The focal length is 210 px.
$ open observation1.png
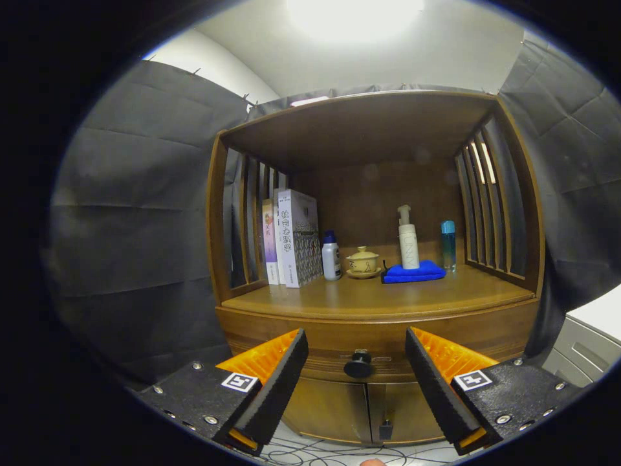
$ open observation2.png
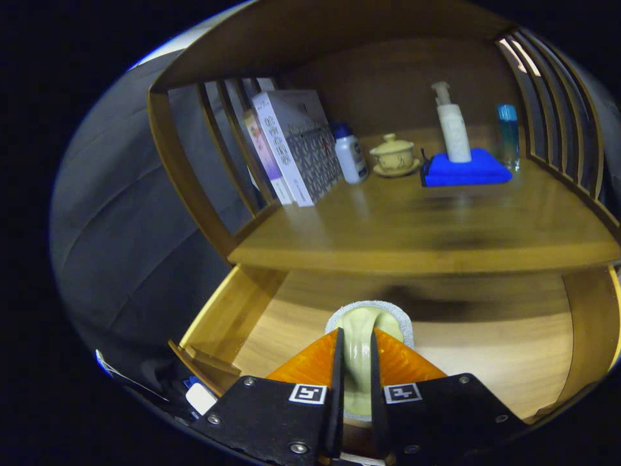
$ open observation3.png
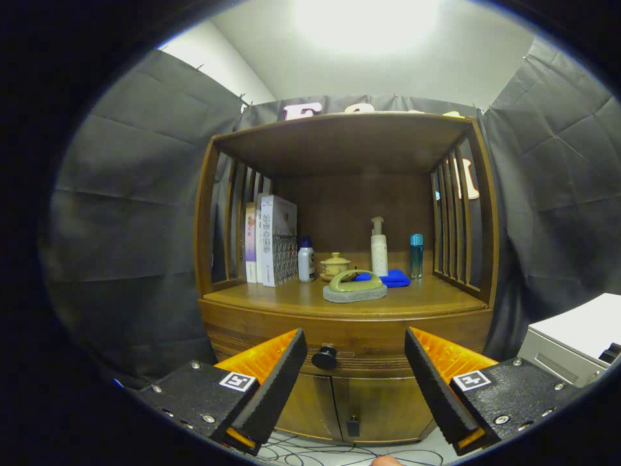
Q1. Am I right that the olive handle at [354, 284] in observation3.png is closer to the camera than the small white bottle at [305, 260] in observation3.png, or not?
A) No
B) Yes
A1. B) Yes

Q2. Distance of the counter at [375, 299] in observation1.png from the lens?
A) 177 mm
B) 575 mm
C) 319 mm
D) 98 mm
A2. C) 319 mm

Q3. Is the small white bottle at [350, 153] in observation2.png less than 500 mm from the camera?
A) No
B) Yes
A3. B) Yes

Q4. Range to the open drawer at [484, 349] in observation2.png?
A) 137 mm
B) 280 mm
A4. A) 137 mm

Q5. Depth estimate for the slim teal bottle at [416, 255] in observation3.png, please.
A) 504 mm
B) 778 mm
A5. A) 504 mm

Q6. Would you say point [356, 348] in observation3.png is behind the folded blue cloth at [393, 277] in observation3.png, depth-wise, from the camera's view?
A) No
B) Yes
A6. A) No

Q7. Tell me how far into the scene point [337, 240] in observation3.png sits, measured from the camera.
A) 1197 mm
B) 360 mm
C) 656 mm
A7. C) 656 mm

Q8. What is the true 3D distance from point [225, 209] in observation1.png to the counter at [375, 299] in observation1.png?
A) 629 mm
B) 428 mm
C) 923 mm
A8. C) 923 mm

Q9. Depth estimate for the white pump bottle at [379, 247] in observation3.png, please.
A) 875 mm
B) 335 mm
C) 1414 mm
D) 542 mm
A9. D) 542 mm

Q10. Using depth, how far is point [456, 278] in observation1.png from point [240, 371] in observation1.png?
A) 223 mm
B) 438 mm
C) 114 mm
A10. B) 438 mm

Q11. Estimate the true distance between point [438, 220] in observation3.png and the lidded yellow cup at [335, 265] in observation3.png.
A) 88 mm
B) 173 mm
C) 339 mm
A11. C) 339 mm

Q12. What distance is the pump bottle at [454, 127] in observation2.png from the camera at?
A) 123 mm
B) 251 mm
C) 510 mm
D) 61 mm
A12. B) 251 mm

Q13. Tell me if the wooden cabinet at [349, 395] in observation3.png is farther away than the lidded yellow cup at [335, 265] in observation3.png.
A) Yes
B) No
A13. B) No

